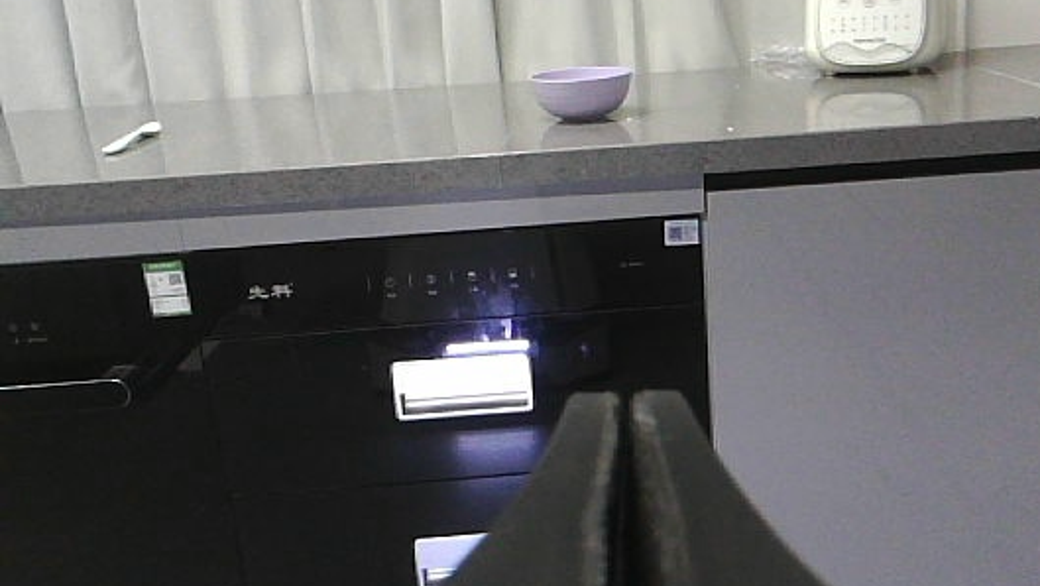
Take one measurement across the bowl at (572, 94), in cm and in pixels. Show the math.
Physical size ≈ 11.2 cm
Edges: (535, 94), (626, 94)
Size in pixels = 626 - 535 = 91 px
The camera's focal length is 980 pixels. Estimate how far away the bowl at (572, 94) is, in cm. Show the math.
Distance = focal length · physical size / size in pixels = 980 · 11.2 / 91 = 120.6 cm
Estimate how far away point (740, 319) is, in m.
1.155
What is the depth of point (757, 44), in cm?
171.5
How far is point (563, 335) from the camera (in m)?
1.158
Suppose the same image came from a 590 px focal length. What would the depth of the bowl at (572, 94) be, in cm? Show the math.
Distance = focal length · physical size / size in pixels = 590 · 11.2 / 91 = 72.6 cm
